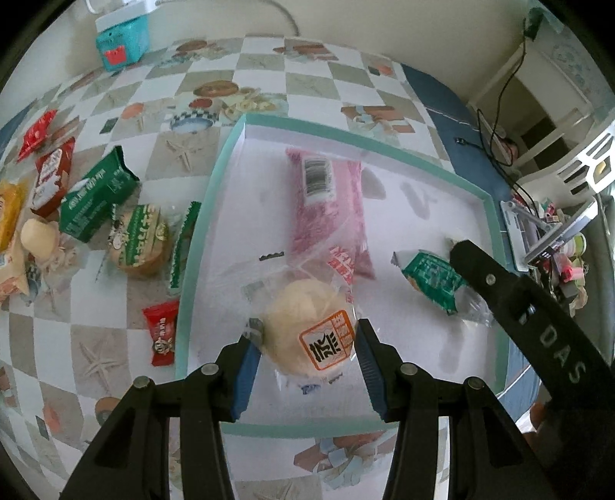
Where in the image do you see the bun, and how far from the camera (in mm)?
[308, 327], 100 mm

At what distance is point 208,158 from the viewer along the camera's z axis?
0.582ft

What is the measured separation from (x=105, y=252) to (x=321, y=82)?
0.306 m

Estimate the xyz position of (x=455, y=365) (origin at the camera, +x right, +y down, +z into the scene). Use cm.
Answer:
(14.3, 9.6, 17.8)

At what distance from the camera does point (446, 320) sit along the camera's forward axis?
18.7 cm

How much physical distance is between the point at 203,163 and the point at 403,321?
213 millimetres

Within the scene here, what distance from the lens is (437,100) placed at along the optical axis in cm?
30.8

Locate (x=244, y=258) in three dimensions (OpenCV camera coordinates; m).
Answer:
(-0.043, -0.004, 0.161)

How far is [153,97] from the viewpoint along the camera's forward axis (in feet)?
0.594

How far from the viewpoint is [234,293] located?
6.04 inches

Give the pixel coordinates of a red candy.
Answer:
[161,332]

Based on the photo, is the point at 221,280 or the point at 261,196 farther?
the point at 261,196

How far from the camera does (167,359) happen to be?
125 millimetres

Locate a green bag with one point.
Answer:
(95, 196)

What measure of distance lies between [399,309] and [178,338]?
16.0 cm

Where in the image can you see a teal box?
(121, 40)

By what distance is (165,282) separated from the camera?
14.6 cm

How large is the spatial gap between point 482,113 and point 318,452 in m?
0.694

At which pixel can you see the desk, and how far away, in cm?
[268, 69], 22.8 cm

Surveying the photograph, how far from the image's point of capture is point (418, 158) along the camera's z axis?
0.642ft

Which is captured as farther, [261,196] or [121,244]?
[261,196]

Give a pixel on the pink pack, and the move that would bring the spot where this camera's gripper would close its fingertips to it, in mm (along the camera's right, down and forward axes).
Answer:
[326, 207], offset (13, -71, 17)
